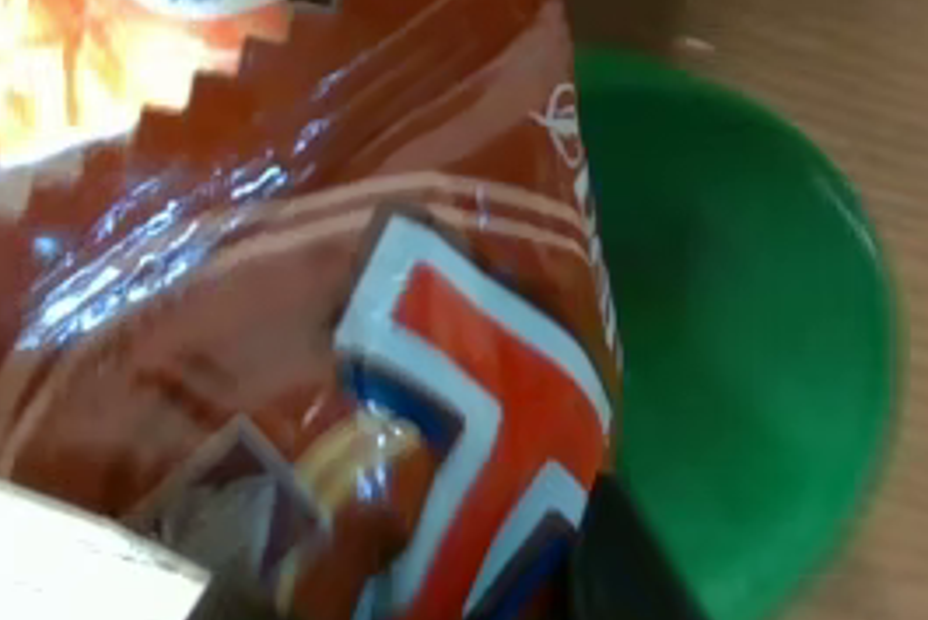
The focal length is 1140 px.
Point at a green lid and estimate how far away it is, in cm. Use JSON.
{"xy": [737, 239], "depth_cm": 20.7}
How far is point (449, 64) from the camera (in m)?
0.09
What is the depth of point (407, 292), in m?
0.08
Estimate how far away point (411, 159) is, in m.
0.08
